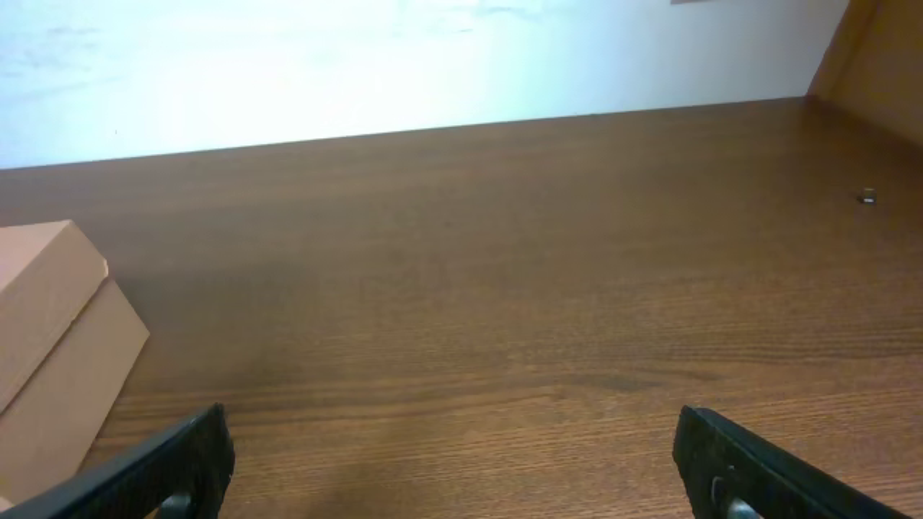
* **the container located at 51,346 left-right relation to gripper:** Left
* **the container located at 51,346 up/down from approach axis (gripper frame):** Down: 7.3 cm
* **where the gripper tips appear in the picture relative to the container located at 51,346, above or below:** Below
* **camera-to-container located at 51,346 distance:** 24.4 cm
